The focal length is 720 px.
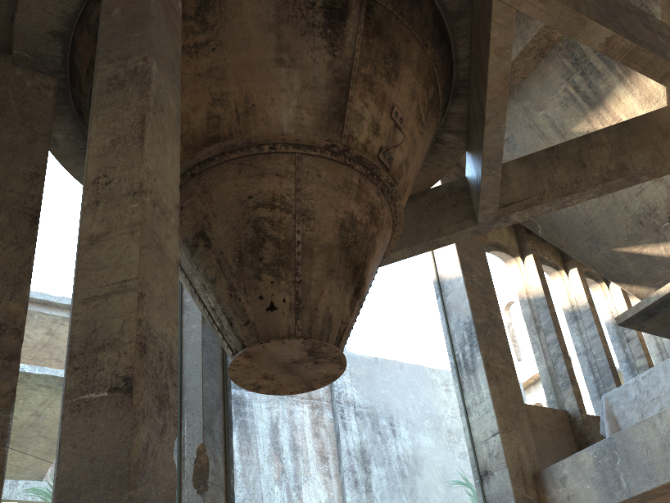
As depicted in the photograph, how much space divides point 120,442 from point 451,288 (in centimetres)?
825

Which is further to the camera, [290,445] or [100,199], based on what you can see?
[290,445]

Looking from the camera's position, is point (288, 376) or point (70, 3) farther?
point (70, 3)

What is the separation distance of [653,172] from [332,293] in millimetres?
3720

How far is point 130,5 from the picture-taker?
153 inches

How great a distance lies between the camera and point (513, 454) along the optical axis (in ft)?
28.4

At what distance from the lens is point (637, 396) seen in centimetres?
836

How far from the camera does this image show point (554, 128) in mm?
10576

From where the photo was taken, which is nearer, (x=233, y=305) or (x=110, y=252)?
(x=110, y=252)

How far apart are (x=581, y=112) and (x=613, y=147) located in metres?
3.38

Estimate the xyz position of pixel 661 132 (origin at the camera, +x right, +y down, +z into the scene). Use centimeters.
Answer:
(310, -112, 698)

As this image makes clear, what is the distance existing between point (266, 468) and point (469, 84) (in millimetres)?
42987

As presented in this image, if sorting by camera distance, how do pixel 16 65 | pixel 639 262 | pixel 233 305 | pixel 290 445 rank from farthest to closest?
pixel 290 445, pixel 639 262, pixel 16 65, pixel 233 305

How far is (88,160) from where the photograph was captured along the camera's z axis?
3300 millimetres

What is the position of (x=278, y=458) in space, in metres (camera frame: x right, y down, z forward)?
(-3.91, 14.15, 48.16)

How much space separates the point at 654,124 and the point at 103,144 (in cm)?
559

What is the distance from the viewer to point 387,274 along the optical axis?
2864 centimetres

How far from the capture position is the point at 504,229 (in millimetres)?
11545

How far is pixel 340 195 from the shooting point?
504cm

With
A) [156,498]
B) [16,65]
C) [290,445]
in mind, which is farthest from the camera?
[290,445]

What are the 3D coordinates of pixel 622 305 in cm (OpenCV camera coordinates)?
(474, 89, 1180)

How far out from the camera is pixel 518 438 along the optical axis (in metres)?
8.84

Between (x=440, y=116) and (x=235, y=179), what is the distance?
7.49 ft
